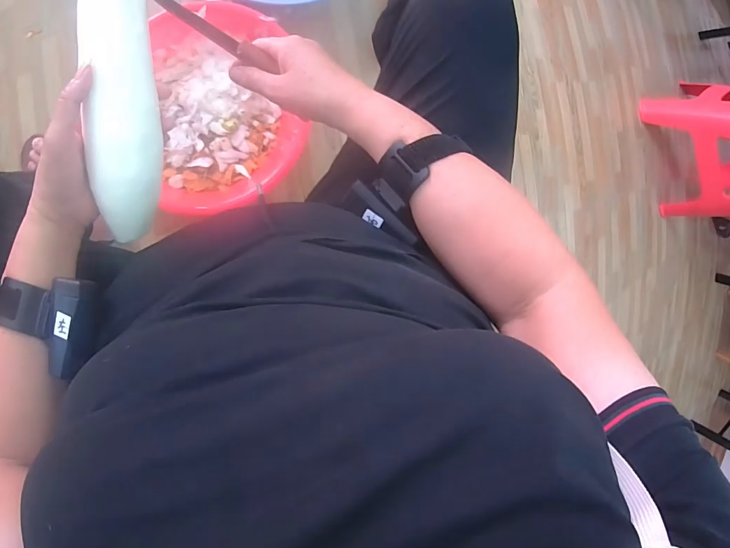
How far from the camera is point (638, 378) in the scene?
0.684ft

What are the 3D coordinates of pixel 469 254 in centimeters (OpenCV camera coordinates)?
(7.3, -1.3, 29.4)

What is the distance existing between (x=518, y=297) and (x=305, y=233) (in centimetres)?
15.1

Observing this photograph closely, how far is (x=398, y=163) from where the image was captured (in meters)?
0.297

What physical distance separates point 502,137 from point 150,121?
29.9 cm

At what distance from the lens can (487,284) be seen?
0.968 ft

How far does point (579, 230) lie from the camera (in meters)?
0.961

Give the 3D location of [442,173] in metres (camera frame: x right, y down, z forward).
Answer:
(0.055, -0.069, 0.292)

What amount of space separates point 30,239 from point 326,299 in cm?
21.7

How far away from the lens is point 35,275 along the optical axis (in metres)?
0.233

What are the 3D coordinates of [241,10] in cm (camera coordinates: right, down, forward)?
(-18.0, -39.5, 53.8)

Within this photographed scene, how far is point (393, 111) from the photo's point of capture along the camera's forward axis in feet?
0.992

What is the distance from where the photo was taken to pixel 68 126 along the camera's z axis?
226 mm

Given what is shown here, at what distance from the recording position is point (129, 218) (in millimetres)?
279

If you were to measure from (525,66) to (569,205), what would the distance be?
13.28 inches

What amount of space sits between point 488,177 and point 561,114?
76.0cm

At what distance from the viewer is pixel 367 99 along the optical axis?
0.304 m
